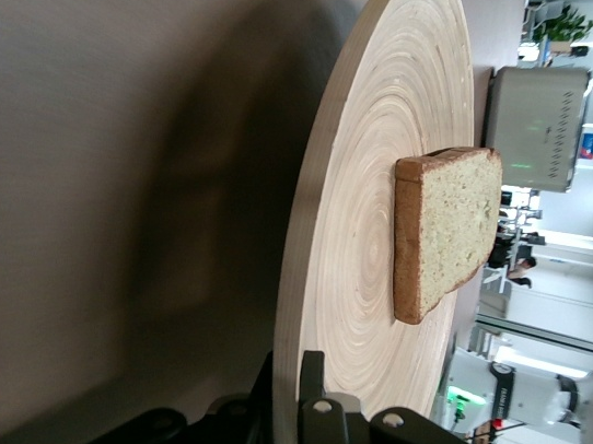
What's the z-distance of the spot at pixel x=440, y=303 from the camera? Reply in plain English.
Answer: It's roughly 343 mm from the lens.
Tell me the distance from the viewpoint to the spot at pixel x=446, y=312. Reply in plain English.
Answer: About 356 mm from the camera.
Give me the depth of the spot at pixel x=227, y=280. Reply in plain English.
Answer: The depth is 185 mm.
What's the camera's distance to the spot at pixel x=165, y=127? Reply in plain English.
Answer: Looks like 141 mm.
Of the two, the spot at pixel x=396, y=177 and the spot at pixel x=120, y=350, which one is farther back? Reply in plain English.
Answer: It's the spot at pixel x=396, y=177.
